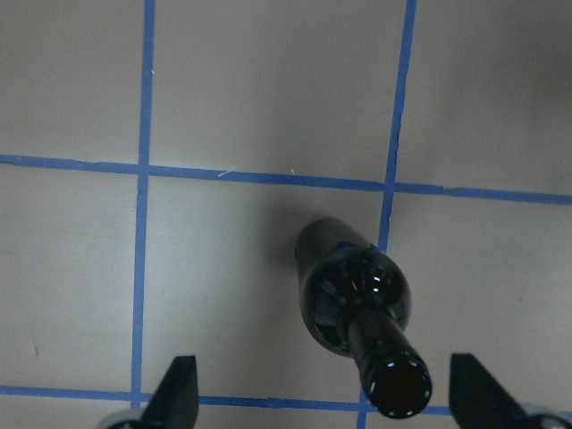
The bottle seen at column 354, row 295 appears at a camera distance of ten inches.
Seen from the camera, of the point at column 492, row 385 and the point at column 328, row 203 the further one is the point at column 328, row 203.
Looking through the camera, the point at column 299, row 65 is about fifteen inches away.
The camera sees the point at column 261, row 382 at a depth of seventeen inches.
